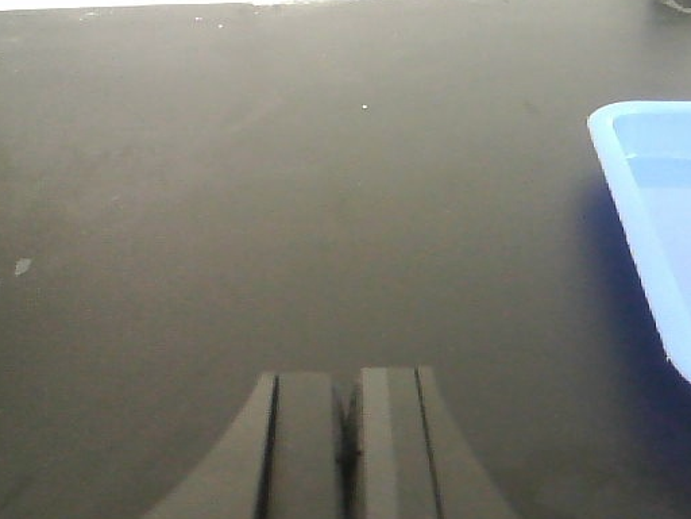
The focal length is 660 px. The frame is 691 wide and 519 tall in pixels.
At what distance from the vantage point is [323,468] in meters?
0.089

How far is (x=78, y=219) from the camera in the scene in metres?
0.401

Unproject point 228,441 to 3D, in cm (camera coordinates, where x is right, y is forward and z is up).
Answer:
(-1.6, 9.3, -2.5)

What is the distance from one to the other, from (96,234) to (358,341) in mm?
178

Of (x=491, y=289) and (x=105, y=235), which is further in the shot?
(x=105, y=235)

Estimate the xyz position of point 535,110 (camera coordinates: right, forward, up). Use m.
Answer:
(0.140, 0.493, 0.110)

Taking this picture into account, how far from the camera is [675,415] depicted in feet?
0.873

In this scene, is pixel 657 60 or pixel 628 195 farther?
pixel 657 60

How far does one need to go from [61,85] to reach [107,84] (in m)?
0.039

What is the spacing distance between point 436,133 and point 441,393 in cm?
24.0

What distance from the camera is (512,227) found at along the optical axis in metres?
0.373

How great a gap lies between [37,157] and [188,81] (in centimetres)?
15.4

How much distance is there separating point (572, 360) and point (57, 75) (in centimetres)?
50.6

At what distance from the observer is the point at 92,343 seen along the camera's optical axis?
0.314 m

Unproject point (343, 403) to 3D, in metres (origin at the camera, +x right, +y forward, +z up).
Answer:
(0.000, 0.103, -0.022)

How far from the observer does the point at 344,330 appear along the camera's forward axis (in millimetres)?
314

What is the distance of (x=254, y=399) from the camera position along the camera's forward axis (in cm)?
10.5

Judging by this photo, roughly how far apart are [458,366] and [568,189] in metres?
0.164

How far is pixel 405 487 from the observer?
0.276 ft

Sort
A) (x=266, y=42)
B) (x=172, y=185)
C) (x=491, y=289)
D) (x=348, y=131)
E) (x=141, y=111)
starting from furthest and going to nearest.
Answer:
(x=266, y=42) → (x=141, y=111) → (x=348, y=131) → (x=172, y=185) → (x=491, y=289)

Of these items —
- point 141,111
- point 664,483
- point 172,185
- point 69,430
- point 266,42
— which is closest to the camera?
point 664,483

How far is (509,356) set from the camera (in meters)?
0.295

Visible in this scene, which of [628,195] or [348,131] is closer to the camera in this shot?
[628,195]
